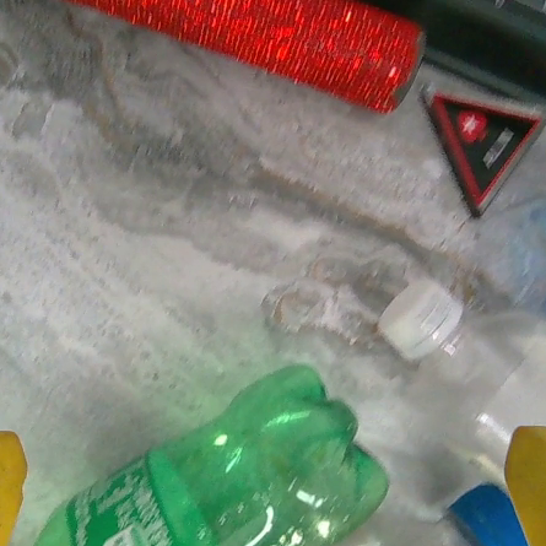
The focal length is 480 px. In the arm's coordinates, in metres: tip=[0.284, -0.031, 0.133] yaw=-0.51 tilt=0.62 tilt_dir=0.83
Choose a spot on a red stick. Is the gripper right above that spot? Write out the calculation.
Red stick: pixel (238, 23)
Where the gripper would land: (219, 399)
Gap right in the picture ≈ 0.002 m
Gap up in the picture ≈ 0.151 m
Picture right, in the arm's axes = (cos(yaw), sin(yaw)) = (cos(-0.51), sin(-0.51)) = (0.873, -0.488)
Picture up, in the arm's axes = (-sin(yaw), cos(yaw)) = (0.488, 0.873)
Move = gap right × picture right + gap up × picture up = 0.002 × (0.873, -0.488) + 0.151 × (0.488, 0.873) = (0.075, 0.131) m
Target = tip + move = (0.284, -0.031) + (0.075, 0.131) = (0.359, 0.100) m
Distance to move = √(0.075² + 0.131²) = 0.151 m
Lined up (within 0.02 m)? 0.151 ≥ 0.02, so no
